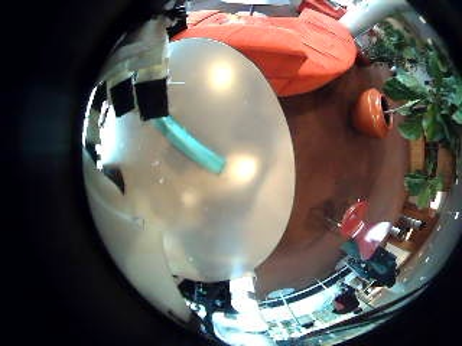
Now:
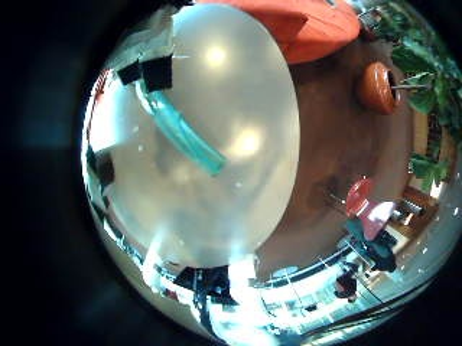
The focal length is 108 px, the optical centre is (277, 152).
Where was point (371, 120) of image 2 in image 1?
[366, 143]
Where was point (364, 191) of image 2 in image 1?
[360, 212]
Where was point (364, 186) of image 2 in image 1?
[360, 208]
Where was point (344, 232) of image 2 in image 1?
[342, 254]
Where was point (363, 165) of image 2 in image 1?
[359, 187]
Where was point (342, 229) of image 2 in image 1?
[341, 251]
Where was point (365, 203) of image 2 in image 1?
[361, 225]
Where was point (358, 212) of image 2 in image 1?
[354, 234]
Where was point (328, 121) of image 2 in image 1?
[324, 148]
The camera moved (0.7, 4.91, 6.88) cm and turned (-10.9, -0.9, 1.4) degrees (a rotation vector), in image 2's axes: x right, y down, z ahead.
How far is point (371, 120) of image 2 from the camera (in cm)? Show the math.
Same point in image 1: (366, 143)
Lens distortion: too large to triangulate
Depth by eye ~ 133.3 cm
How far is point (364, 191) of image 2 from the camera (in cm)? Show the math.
Same point in image 1: (360, 212)
Lens distortion: too large to triangulate
Depth by eye ~ 95.3 cm
